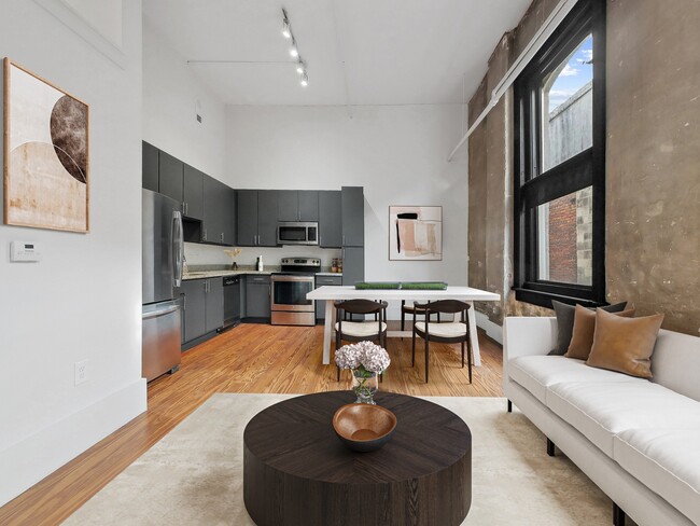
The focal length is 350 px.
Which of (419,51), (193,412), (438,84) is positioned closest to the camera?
(193,412)

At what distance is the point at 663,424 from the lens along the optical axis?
138 centimetres

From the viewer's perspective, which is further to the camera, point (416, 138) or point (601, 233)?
point (416, 138)

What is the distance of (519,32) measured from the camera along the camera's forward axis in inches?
158

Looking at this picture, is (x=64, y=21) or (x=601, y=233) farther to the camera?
(x=601, y=233)

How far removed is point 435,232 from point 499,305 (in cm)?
199

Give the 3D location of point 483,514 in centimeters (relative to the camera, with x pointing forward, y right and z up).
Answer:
(149, 57, -107)

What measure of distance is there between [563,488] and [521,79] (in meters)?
4.23

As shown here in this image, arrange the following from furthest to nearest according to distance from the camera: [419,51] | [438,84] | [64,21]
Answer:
[438,84], [419,51], [64,21]

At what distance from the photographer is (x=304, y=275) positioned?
5.68 m

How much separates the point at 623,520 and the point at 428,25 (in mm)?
4555

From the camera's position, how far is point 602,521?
1.47 m

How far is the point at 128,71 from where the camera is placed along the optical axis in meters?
2.43

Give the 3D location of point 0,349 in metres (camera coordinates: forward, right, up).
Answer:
(1.59, -1.59, -0.39)

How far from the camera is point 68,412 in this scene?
195 centimetres

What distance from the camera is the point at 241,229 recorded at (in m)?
6.01

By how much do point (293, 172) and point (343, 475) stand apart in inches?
220

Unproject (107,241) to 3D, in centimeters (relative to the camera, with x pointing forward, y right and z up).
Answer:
(224, -156, 13)

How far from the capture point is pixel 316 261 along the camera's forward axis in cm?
608

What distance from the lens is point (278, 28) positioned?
13.3ft

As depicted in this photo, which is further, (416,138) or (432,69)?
(416,138)

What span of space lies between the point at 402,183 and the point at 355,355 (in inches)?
199

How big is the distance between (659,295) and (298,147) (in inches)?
212
